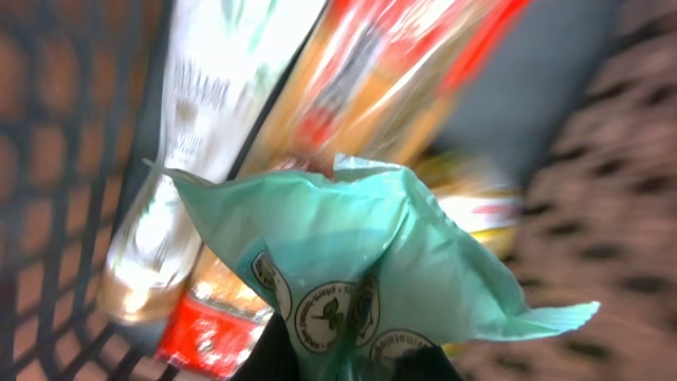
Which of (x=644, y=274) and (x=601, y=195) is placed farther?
(x=601, y=195)

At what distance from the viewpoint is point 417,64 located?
16.6 centimetres

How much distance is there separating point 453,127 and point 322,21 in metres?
0.098

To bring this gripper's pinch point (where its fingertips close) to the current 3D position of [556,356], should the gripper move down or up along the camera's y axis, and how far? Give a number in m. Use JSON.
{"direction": "down", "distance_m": 0.042}

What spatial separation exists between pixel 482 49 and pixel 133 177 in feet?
0.688

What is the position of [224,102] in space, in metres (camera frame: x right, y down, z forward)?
(-0.057, -0.044, 0.169)

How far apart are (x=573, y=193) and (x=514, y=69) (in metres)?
0.076

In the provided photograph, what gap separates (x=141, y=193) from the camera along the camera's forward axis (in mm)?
186

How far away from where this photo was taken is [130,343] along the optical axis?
247 millimetres

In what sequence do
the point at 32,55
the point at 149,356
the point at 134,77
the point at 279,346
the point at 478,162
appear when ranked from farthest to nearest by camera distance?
the point at 149,356 > the point at 478,162 > the point at 134,77 > the point at 32,55 > the point at 279,346

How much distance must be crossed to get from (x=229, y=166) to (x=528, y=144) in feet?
0.579

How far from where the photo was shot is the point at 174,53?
0.163 m

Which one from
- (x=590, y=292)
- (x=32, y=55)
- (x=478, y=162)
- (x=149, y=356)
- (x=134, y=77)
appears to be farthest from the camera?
(x=149, y=356)

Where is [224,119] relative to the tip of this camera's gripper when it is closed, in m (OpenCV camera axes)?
(-0.057, -0.070, 0.076)

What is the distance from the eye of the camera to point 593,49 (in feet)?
0.605

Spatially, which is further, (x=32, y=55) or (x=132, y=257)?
(x=132, y=257)

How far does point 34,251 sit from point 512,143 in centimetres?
26.0

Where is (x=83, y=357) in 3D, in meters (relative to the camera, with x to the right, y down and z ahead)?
(-0.165, 0.106, 0.217)

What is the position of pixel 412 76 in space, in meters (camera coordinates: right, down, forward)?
(0.035, -0.056, 0.168)

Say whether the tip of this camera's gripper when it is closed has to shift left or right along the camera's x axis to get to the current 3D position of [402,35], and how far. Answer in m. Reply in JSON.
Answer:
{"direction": "right", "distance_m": 0.030}

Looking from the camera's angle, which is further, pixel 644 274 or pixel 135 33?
pixel 135 33

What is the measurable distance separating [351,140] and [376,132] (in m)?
0.013

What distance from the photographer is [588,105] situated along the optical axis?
0.604ft

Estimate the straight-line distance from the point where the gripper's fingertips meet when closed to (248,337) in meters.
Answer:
0.154

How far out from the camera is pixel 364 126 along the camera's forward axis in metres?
0.174

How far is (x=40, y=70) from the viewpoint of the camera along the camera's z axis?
0.422 ft

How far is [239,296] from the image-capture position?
212mm
